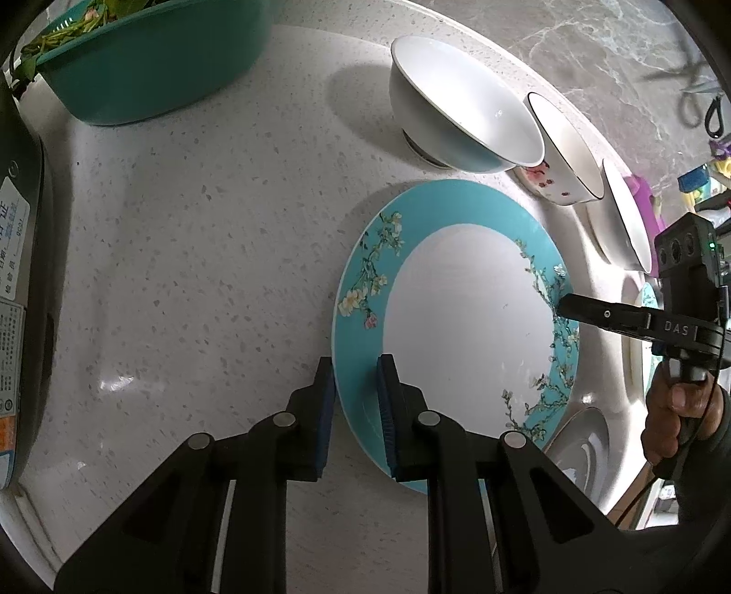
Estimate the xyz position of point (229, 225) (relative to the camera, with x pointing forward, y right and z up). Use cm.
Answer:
(12.2, -6.2, 3.5)

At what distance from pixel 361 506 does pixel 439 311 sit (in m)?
0.108

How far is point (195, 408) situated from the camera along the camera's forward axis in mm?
100

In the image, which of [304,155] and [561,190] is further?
[561,190]

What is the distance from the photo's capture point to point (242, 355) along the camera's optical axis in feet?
0.369

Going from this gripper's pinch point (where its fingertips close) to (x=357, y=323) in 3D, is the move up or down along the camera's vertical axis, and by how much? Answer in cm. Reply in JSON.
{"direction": "up", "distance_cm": 2.4}

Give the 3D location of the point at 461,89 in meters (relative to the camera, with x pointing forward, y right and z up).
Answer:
(0.163, 0.077, 0.159)

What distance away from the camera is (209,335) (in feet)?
0.359

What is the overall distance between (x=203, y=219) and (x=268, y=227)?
0.033 meters

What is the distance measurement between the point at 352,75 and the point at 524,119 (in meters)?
0.136

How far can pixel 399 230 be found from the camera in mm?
140

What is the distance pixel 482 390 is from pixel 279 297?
118 millimetres

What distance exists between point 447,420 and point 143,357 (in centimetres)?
12.3

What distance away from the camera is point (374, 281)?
130 millimetres

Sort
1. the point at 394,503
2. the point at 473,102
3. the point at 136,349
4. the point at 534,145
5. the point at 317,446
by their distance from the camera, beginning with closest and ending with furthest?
the point at 317,446 → the point at 136,349 → the point at 394,503 → the point at 534,145 → the point at 473,102

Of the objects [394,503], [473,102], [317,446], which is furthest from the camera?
[473,102]

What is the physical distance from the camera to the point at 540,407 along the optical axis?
15.1 centimetres

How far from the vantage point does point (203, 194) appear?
0.120m

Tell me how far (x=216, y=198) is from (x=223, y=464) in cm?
11.8

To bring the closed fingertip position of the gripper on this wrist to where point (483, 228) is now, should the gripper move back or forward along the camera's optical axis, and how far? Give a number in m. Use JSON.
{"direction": "forward", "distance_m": 0.033}

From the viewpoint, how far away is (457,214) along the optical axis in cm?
15.6

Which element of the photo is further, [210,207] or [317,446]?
[210,207]

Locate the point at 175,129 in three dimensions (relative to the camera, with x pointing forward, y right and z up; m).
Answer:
(0.121, -0.112, 0.102)

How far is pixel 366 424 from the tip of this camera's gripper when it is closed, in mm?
27

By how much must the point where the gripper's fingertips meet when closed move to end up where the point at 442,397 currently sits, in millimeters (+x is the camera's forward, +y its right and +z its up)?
(3, 42, -16)

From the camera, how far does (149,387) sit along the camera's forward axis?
0.095 metres

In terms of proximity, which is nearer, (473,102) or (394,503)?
(394,503)
